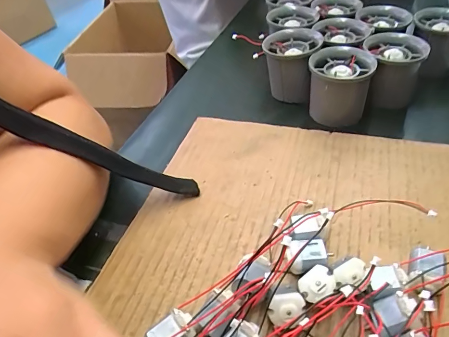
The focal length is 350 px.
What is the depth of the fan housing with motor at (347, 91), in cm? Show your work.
Opposite edges: (341, 46), (341, 127)
Real size: about 7.4 cm
Size in pixels = 127 - 46 = 81 px
Depth = focal length * real size / size in pixels = 350 * 7.4 / 81 = 32.0 cm
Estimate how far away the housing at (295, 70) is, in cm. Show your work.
Opposite edges: (292, 28), (292, 103)
Real size: about 7.4 cm
Size in pixels = 103 - 28 = 75 px
Depth = focal length * real size / size in pixels = 350 * 7.4 / 75 = 34.5 cm
